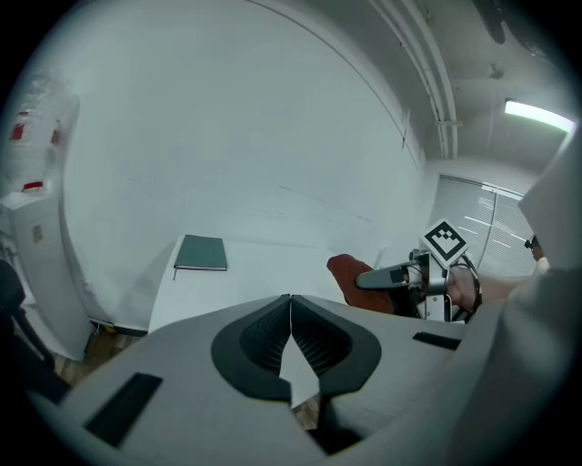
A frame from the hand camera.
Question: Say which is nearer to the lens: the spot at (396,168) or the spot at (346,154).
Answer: the spot at (346,154)

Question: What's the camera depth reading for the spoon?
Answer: not found

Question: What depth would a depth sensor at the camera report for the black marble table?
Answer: not visible

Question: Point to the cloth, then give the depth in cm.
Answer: (351,272), 23.8 centimeters

